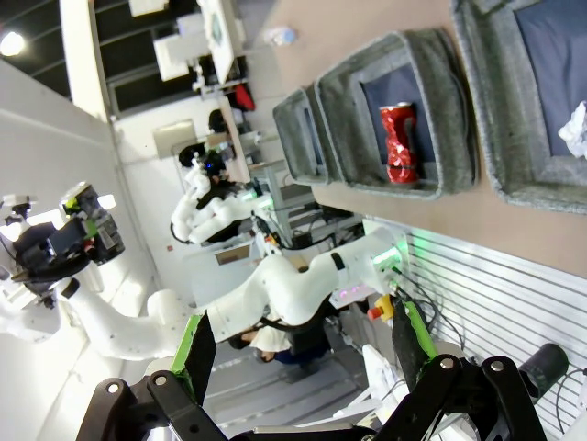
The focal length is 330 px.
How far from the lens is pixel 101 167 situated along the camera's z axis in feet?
13.800

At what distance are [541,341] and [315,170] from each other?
0.727 metres

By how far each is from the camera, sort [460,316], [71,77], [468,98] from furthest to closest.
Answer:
[71,77]
[460,316]
[468,98]

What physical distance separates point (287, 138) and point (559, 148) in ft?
2.474

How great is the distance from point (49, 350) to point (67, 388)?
302 mm

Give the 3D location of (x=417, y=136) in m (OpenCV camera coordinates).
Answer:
(0.197, -0.144, 0.488)

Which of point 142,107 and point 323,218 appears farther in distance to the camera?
point 142,107

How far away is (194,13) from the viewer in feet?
17.233

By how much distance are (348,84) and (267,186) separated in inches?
72.07

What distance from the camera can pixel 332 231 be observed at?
8.780 ft

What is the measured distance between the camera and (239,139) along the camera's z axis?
2.203 metres

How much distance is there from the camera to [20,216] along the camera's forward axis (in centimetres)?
38.7

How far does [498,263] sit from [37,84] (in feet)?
12.494

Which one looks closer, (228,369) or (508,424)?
(508,424)

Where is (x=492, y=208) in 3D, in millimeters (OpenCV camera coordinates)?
(265, -27, 388)

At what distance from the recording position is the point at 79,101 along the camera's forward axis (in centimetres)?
464.8

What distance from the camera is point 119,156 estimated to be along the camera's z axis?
212.42 inches

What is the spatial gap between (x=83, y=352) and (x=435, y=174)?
2842mm

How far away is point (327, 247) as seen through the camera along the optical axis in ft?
8.784

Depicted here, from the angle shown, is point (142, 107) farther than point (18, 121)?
Yes

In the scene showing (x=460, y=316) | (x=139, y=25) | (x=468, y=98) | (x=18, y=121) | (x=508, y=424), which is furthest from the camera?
(x=139, y=25)

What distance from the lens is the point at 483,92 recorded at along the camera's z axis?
269 millimetres

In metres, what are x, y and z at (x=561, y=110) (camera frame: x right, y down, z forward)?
(0.264, -0.115, 0.235)
